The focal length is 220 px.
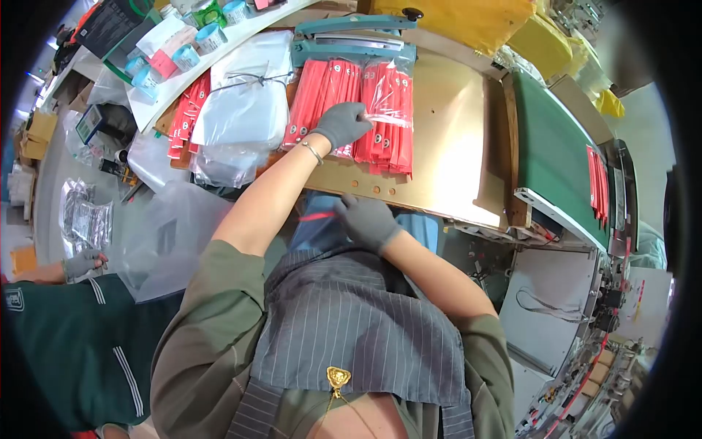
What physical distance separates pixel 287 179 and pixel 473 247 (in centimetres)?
105.3

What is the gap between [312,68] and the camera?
428mm

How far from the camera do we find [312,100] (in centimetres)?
42.7

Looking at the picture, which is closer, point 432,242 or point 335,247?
point 335,247

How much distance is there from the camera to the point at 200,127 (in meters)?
0.382

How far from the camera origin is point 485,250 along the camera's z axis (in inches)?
40.04

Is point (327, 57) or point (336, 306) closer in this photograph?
point (336, 306)

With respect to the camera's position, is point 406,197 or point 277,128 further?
point 406,197

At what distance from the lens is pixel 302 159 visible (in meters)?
0.311

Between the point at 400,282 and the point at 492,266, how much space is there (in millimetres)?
1000

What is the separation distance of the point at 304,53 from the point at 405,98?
10.53 inches

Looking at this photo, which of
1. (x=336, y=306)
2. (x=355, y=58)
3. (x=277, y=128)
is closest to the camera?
(x=336, y=306)

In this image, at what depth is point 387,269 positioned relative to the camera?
1.193ft

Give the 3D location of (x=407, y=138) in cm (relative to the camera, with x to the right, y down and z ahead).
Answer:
(13.5, -16.9, 41.7)

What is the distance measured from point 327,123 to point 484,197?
1.335ft

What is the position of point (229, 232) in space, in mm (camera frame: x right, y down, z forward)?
(-137, 14, 253)

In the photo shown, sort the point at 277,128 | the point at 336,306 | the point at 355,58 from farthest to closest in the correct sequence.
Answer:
1. the point at 355,58
2. the point at 277,128
3. the point at 336,306

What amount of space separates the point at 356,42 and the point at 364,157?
292 mm

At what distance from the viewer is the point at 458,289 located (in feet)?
0.978

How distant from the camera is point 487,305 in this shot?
28.6 centimetres

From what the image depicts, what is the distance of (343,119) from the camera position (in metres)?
0.350

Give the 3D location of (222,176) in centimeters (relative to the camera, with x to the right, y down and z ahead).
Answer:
(-26.6, -10.1, 44.9)

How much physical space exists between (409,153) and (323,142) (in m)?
0.191
